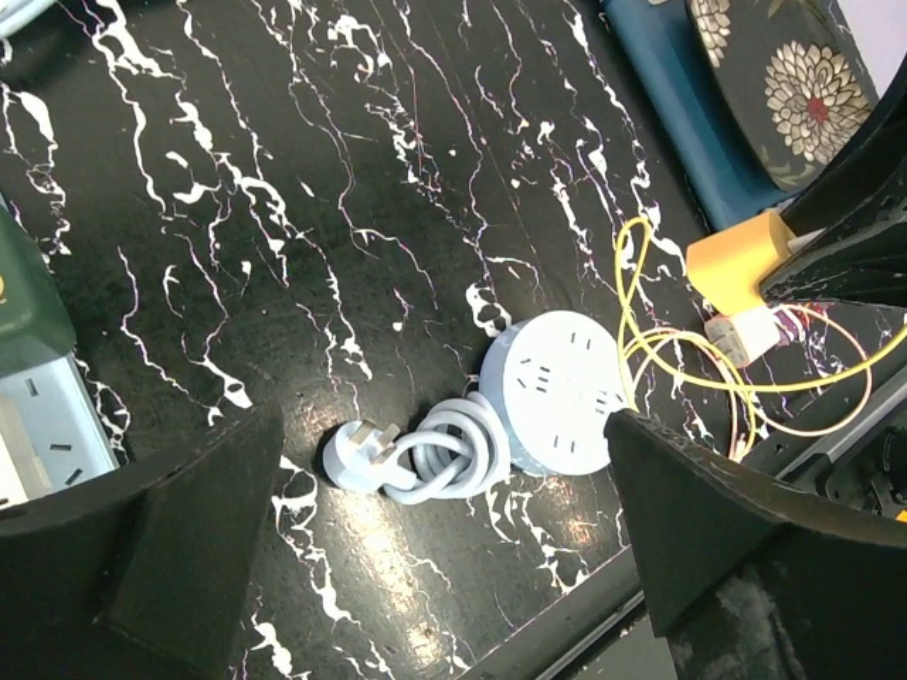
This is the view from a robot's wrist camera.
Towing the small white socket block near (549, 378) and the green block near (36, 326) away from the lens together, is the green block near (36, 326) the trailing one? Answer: Yes.
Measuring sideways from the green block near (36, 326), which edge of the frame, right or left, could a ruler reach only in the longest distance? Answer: Right.
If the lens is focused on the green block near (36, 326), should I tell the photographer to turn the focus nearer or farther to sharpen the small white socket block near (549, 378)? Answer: Farther.
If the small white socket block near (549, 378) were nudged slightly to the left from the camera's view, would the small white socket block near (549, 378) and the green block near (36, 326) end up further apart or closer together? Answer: Closer together.
